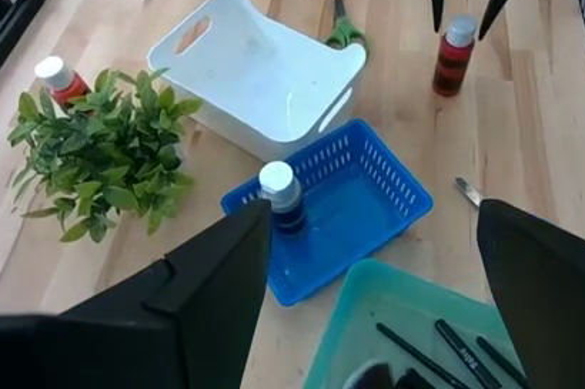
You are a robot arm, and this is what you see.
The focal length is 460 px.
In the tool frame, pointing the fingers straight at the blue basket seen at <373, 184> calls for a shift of 27mm right and 148mm down.
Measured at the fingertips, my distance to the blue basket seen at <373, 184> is 359mm.
